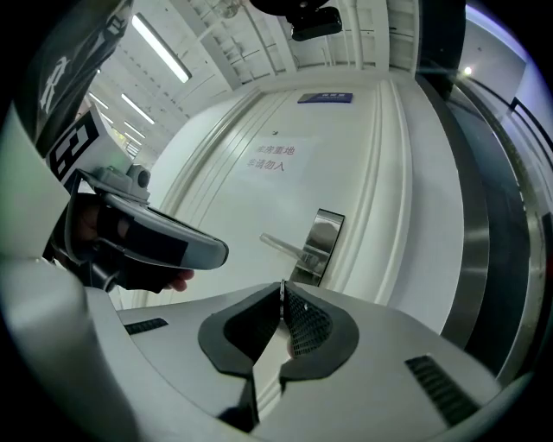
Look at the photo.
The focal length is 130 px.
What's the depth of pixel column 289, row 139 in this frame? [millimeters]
487 mm
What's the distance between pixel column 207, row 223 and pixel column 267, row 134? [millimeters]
484 mm
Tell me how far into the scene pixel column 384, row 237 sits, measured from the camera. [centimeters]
21.7 cm
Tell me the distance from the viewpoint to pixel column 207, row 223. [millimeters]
482 mm
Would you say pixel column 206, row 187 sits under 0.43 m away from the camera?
no
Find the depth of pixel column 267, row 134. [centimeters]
55.5 cm
